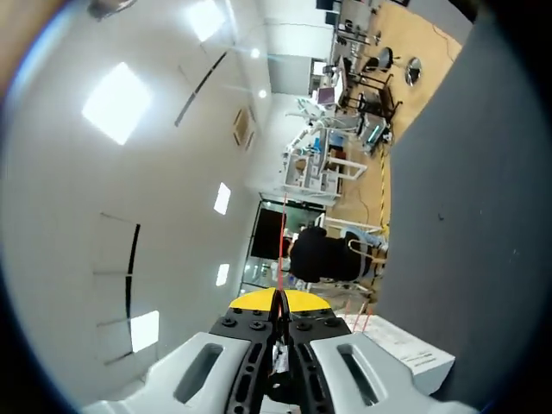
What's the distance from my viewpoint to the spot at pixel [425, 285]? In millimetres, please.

roughly 226 millimetres

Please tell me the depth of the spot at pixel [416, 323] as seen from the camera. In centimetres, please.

roughly 20.8 centimetres

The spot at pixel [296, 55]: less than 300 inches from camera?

yes

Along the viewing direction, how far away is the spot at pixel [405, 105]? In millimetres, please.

roughly 1412 millimetres

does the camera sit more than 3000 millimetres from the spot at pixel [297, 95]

yes

